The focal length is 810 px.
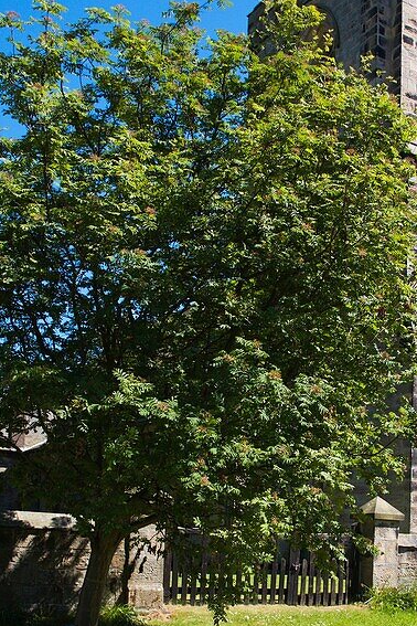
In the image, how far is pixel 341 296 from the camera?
30.7ft

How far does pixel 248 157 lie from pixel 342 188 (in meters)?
1.27

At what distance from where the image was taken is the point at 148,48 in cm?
985

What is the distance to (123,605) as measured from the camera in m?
12.3

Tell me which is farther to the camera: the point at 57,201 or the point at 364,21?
the point at 364,21

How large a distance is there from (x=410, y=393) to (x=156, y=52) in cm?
1024

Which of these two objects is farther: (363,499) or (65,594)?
(363,499)

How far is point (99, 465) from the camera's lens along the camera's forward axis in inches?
358

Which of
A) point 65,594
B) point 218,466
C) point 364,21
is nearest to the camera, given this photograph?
point 218,466

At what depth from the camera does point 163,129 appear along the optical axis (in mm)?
10149

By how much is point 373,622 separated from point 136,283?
748cm

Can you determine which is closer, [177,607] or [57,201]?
[57,201]

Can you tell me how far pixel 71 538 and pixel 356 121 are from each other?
720 centimetres

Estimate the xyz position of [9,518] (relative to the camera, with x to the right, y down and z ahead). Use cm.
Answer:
(-280, 290, 1147)

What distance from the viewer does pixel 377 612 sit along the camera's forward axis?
1338cm

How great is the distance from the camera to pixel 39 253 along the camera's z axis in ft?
29.4

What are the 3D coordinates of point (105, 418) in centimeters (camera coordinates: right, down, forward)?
(-108, 112, 855)

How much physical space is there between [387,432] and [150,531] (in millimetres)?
4519

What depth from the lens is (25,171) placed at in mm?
8882

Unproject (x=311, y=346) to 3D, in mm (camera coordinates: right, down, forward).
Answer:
(1183, 381, 9162)

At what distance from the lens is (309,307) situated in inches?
366

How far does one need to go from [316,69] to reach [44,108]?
165 inches

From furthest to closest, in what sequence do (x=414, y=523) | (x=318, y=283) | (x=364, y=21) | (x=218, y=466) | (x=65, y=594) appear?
(x=364, y=21) → (x=414, y=523) → (x=65, y=594) → (x=318, y=283) → (x=218, y=466)
